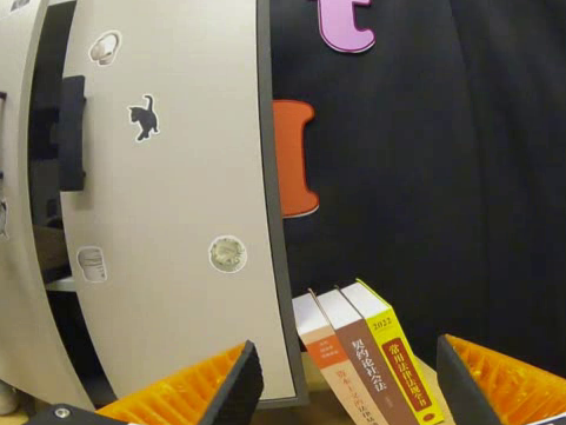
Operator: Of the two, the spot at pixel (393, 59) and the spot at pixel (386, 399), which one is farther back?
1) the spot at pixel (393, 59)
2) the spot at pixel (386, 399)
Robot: 1
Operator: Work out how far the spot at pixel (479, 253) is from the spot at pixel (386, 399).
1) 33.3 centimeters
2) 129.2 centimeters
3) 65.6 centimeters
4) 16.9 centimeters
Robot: 3
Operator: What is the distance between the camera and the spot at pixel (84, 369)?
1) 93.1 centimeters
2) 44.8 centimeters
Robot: 2
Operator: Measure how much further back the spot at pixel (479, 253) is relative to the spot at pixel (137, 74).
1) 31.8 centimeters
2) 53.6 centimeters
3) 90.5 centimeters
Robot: 2
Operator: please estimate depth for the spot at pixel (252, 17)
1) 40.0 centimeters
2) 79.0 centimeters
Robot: 1
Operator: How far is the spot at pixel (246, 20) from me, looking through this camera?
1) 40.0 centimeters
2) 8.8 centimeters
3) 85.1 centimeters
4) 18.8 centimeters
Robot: 1
